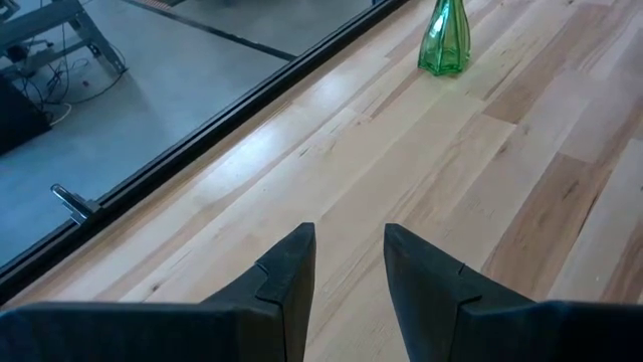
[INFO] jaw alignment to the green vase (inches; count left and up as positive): -5.6, +2.9
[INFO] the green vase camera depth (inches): 15.9
